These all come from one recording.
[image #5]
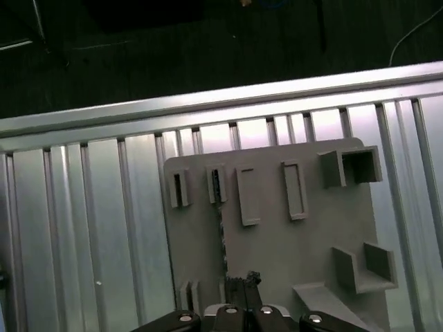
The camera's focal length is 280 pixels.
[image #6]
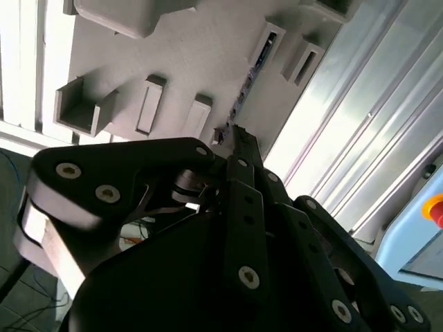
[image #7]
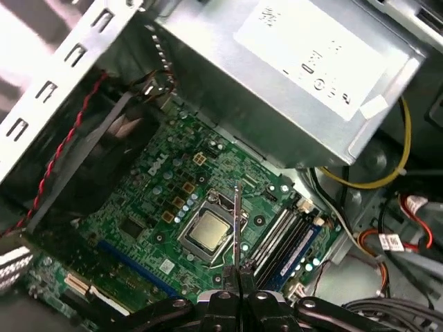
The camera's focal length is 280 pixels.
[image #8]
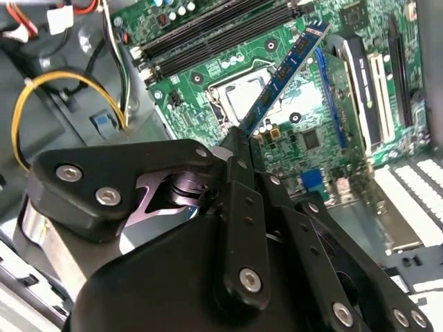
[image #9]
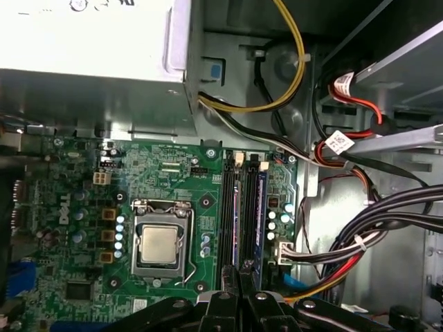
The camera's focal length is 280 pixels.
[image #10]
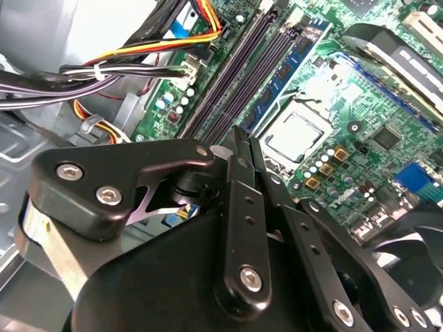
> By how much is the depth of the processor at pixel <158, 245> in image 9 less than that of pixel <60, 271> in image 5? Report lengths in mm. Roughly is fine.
43
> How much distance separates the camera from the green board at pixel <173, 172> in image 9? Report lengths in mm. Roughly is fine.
241
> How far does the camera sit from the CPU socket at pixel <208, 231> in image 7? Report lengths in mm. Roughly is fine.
281
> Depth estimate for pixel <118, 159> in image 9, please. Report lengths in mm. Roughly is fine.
239
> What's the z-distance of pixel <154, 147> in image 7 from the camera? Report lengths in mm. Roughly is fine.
286
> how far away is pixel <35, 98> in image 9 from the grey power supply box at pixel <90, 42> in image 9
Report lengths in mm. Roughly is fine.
67
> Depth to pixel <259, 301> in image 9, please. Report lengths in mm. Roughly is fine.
112
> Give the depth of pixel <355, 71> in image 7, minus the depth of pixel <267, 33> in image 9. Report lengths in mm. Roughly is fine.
-100
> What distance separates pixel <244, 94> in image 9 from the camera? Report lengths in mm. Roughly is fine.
256
